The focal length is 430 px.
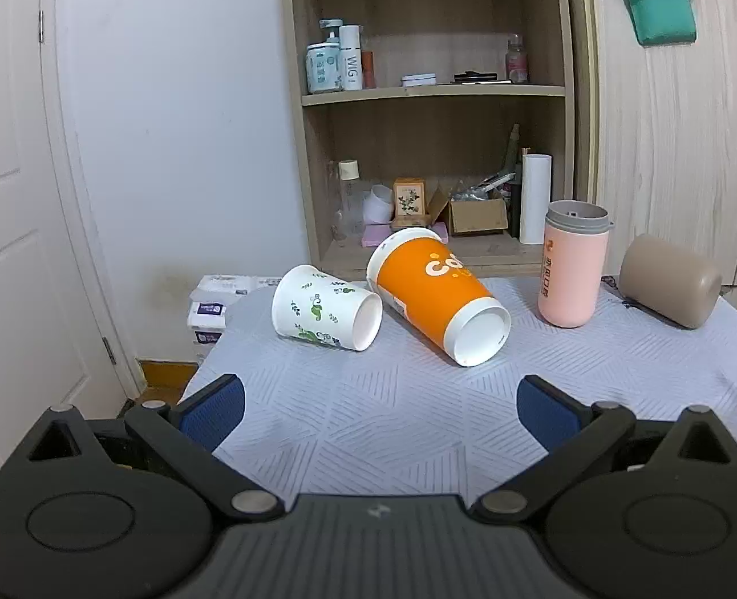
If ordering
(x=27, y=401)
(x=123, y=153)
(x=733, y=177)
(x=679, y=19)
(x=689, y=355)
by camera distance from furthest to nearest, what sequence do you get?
(x=123, y=153) > (x=27, y=401) > (x=733, y=177) > (x=679, y=19) > (x=689, y=355)

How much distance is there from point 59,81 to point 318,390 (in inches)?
54.21

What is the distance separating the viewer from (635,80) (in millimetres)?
561

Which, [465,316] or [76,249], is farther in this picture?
[76,249]

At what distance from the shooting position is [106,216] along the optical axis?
48.02 inches

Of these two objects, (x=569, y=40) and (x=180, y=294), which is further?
(x=180, y=294)

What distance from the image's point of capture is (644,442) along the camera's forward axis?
0.079 m

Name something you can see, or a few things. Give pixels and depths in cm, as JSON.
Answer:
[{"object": "orange paper cup", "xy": [437, 294], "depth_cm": 38.3}, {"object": "white leaf-print paper cup", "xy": [326, 308], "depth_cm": 38.8}, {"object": "pink tumbler", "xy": [572, 264], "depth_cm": 38.9}, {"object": "pale patterned cloth", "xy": [428, 418], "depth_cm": 32.9}, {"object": "tan cup", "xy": [669, 279], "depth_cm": 37.5}]

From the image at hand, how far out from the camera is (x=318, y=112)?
88.4 centimetres

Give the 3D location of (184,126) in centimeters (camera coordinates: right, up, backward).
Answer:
(-53.4, 49.5, -107.8)

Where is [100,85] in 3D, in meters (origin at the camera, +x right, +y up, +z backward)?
(-0.857, 0.670, -1.029)

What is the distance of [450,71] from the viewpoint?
89.9cm

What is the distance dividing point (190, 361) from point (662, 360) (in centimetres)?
143.8

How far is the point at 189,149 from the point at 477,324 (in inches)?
41.95

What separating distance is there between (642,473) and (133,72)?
1.413m

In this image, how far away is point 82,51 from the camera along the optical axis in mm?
975

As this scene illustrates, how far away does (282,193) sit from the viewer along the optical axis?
1124mm

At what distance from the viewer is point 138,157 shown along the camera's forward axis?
1.130 metres
